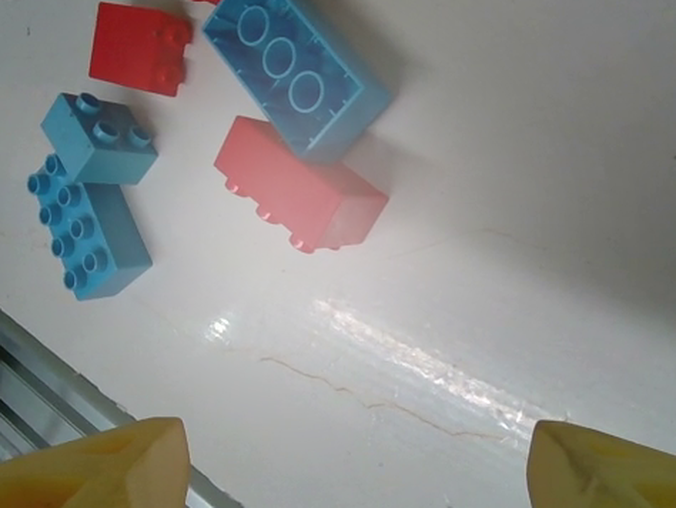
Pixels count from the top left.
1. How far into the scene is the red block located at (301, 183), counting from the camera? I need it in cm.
approximately 16.8 centimeters
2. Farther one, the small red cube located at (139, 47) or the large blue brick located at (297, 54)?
the small red cube
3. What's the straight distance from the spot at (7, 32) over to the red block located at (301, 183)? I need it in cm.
approximately 22.7 centimeters
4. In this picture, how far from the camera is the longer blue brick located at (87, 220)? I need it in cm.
approximately 23.9 centimeters
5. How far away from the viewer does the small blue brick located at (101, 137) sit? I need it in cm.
approximately 22.0 centimeters
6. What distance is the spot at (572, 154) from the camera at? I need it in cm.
approximately 15.8 centimeters
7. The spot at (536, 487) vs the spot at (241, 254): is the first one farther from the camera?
no
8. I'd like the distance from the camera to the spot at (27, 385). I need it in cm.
approximately 30.9 centimeters
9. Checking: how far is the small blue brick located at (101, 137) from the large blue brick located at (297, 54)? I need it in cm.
approximately 9.3 centimeters
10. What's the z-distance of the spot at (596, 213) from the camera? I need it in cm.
approximately 15.5 centimeters
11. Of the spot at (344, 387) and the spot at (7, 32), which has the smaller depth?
the spot at (344, 387)
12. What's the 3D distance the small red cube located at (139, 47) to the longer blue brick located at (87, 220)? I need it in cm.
approximately 7.5 centimeters
